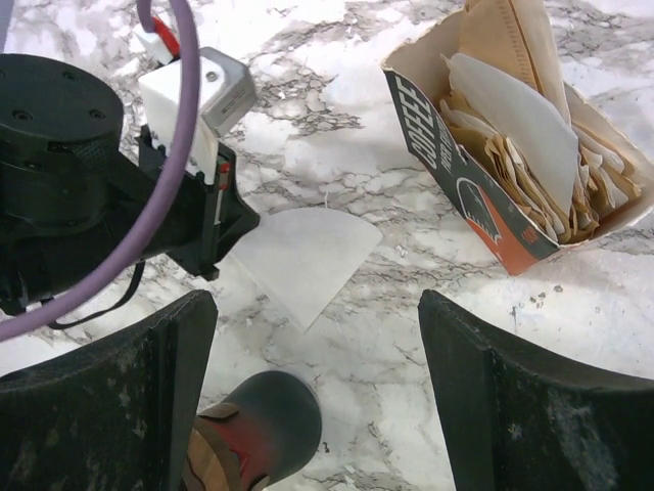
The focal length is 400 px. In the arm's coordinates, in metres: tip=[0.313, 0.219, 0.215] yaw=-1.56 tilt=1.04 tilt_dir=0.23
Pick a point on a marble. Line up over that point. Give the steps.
Marble: at (319, 143)
Going straight down, the gripper lands at: (409, 301)
Offset right in the image: about -0.077 m
Offset up in the image: about 0.147 m
Image right, in the arm's axes = (cos(yaw), sin(yaw)) = (cos(-1.56), sin(-1.56)) = (0.011, -1.000)
Image up, in the arm's axes = (-sin(yaw), cos(yaw)) = (1.000, 0.011)
Move = offset right * image right + offset up * image up = -0.077 * (0.011, -1.000) + 0.147 * (1.000, 0.011) = (0.146, 0.079) m
New position = tip + move = (0.313, 0.219) + (0.146, 0.079) = (0.459, 0.298) m
Length of the move = sqrt(0.146^2 + 0.079^2) = 0.166 m
Lined up to begin with (within 0.02 m)? 0.166 >= 0.02, so no
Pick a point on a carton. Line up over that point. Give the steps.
Carton: at (416, 72)
Going straight down, the gripper lands at: (409, 301)
Offset right in the image: about 0.030 m
Offset up in the image: about 0.131 m
Image right, in the arm's axes = (cos(yaw), sin(yaw)) = (cos(-1.56), sin(-1.56)) = (0.011, -1.000)
Image up, in the arm's axes = (-sin(yaw), cos(yaw)) = (1.000, 0.011)
Move = offset right * image right + offset up * image up = 0.030 * (0.011, -1.000) + 0.131 * (1.000, 0.011) = (0.131, -0.029) m
New position = tip + move = (0.313, 0.219) + (0.131, -0.029) = (0.444, 0.190) m
Length of the move = sqrt(0.131^2 + (-0.029)^2) = 0.134 m
Lined up to begin with (within 0.02 m)? 0.134 >= 0.02, so no
